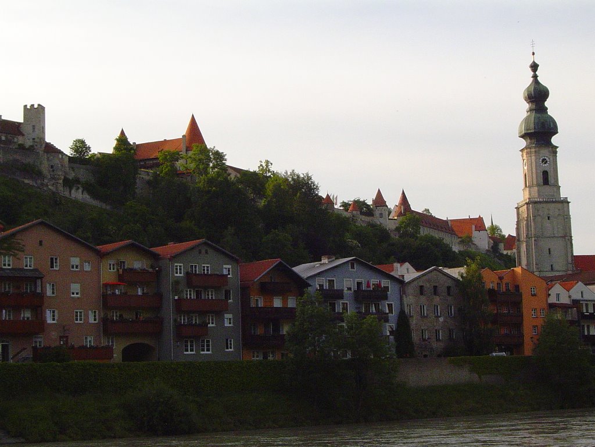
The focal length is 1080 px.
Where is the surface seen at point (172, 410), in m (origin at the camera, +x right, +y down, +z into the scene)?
(-7.83, 11.68, 67.25)

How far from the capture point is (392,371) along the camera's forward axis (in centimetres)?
7656

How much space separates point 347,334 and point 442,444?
839 inches

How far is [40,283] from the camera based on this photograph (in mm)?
77625

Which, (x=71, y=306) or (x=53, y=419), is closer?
(x=53, y=419)

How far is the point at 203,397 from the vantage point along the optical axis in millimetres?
72438

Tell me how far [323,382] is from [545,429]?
52.2 ft

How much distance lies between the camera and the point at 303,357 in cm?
7556

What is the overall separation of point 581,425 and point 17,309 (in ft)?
129

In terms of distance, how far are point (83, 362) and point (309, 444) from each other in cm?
1775

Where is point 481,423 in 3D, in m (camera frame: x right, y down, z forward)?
(12.43, 13.49, 72.69)

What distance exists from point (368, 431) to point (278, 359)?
12.8 meters

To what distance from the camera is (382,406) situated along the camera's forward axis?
252 ft

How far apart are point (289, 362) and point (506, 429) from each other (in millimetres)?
16893

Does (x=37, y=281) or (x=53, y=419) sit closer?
(x=53, y=419)

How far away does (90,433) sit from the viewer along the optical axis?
64000 mm

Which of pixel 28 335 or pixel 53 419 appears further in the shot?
pixel 28 335

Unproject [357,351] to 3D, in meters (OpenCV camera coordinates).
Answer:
(4.27, 9.09, 76.31)

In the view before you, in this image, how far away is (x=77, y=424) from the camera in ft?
211

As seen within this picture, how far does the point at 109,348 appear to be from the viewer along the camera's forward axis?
253 feet

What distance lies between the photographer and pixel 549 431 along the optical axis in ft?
211
